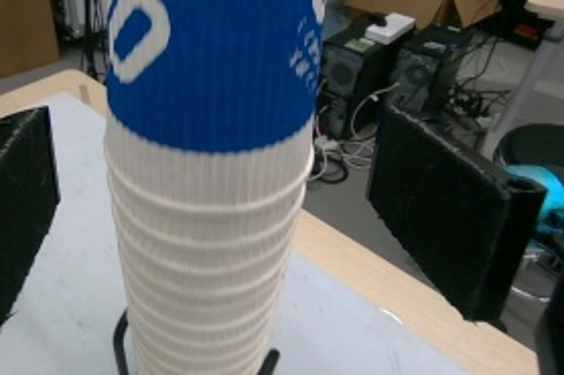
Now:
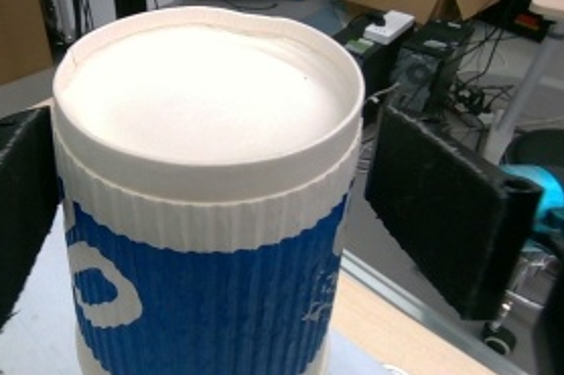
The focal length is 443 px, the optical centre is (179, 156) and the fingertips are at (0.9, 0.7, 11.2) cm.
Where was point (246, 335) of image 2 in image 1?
[242, 63]
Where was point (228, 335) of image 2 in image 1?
[244, 61]
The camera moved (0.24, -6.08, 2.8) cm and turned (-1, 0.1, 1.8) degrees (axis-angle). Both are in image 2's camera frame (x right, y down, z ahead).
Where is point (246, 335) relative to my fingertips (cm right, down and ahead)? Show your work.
In image 1: (242, 63)
Lens distortion: small
Corrected for the turn = (242, 63) rotated by (1, -0.1, -1.8) degrees = (238, 53)
Parallax in y = 53 - 335 = -282 px
Pixels from centre = 53 - 156 = -103 px
Depth = (focal length * move down - pixels from centre * move ahead) / parallax = (443 * (-6.08) - (-103) * 2.8) / (-282) = (-2693.44 - (-288.4)) / (-282) = -2405.04 / (-282) = 8.5 cm
Right of the camera = (x - centre x) * depth / focal length = (246 - 179) * 8.5 / 443 = 1.3 cm
Down from the camera = (y - centre y) * depth / focal length = (335 - 156) * 8.5 / 443 = 3.4 cm
Offset = (right, down, depth) - fingertips = (1.3, 3.4, 8.5) - (0.9, 0.7, 11.2) = (0.4, 2.7, -2.7) cm
If I closed now, would that point be between the fingertips? no
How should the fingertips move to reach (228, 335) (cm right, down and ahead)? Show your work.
In image 1: (244, 61)
Lens distortion: small
Corrected for the turn = (244, 61) rotated by (1, -0.1, -1.8) degrees = (240, 51)
Parallax in y = 51 - 335 = -284 px
Pixels from centre = 51 - 156 = -105 px
Depth = (focal length * move down - pixels from centre * move ahead) / parallax = (443 * (-6.08) - (-105) * 2.8) / (-284) = (-2693.44 - (-294)) / (-284) = -2399.44 / (-284) = 8.4 cm
Right of the camera = (x - centre x) * depth / focal length = (228 - 179) * 8.4 / 443 = 0.9 cm
Down from the camera = (y - centre y) * depth / focal length = (335 - 156) * 8.4 / 443 = 3.4 cm
Offset = (right, down, depth) - fingertips = (0.9, 3.4, 8.4) - (0.9, 0.7, 11.2) = (0.0, 2.7, -2.8) cm
If I closed now, would that point be between the fingertips? maybe
